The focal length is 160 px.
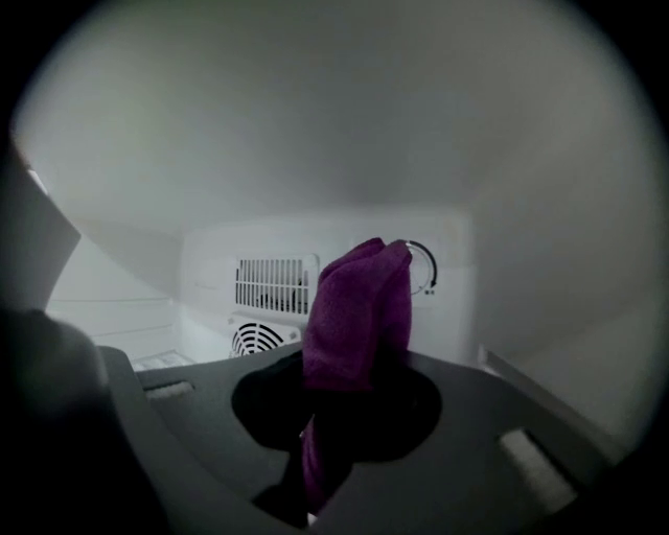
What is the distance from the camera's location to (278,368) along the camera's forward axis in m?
0.07

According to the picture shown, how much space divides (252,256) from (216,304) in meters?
0.07

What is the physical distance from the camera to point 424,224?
0.09 m

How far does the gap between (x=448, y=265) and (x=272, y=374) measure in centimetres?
11.3

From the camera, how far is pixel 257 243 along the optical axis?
125 mm

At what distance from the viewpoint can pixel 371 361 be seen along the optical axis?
7.6 cm

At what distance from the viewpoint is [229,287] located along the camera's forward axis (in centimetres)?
13.2

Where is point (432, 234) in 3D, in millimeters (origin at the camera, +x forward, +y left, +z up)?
(91, -59, 19)

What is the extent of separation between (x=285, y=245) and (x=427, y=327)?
0.374 ft

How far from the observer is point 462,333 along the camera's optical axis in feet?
0.27

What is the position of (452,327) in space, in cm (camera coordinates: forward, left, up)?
(8.4, -7.2, -4.0)

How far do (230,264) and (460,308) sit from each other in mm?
188

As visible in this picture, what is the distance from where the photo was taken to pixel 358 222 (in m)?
0.10

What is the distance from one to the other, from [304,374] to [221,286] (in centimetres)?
12.3

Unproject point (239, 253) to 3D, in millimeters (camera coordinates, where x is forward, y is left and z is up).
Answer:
(130, 90, 10)

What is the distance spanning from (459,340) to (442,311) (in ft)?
0.08

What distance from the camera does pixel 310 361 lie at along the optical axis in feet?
0.24

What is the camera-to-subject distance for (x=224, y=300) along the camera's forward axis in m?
0.13

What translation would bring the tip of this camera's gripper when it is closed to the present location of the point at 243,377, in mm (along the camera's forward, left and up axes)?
(-55, 33, 6)
